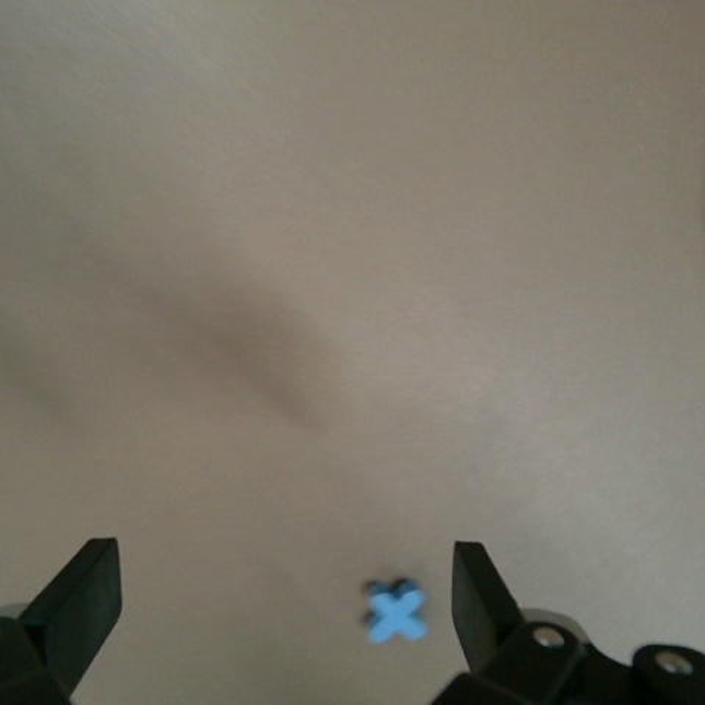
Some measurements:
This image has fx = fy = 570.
Distance between end-effector fingertips and the plus, in mm?
=> 103 millimeters
